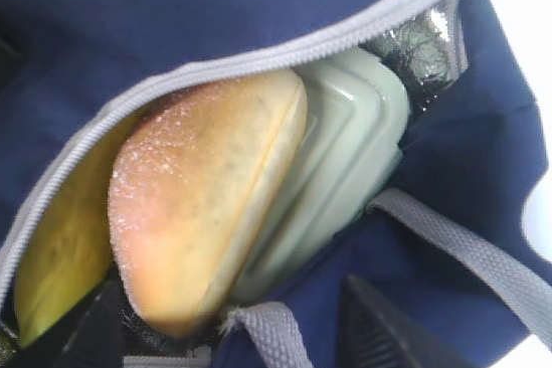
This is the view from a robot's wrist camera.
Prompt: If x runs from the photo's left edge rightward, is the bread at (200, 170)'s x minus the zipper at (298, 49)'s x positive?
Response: no

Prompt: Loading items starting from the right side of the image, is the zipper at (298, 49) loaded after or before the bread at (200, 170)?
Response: before

